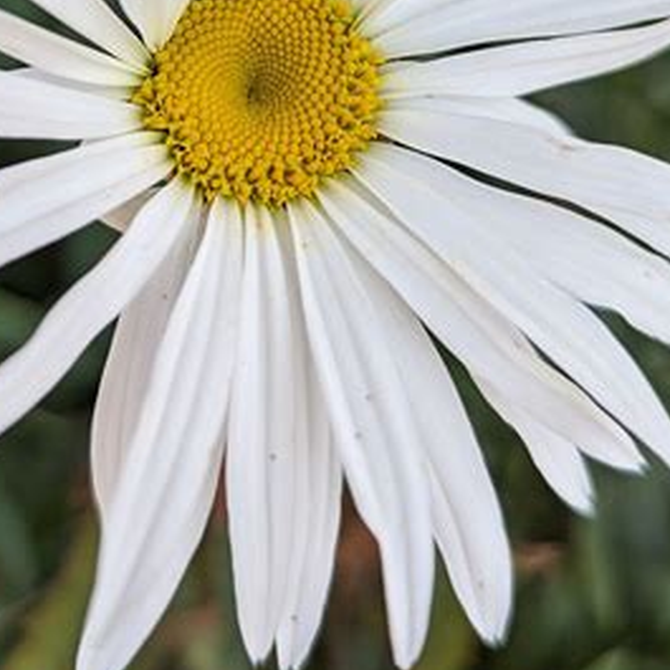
**Estimate the distance from the camera to the white petal at [168, 461]. [inches] Roughly is fine. Number only.**
8

**Quick one: depth of the flower disc florets at [264, 89] in inches? Roughly is fine. Number only.**
9

**Would you say the white daisy flower at [281, 160] sits under 21 in away from the camera? Write 1 for yes and 0 for no.**
1

**Measure the point at [249, 332] to the flower disc florets at [264, 89], straight line. [inches] Roughly is fine. Number only.**
1

**In three-dimensional space, how far apart are the point at [231, 441] and the point at [266, 236] in inches? Roughly is fine. Number only.**
1

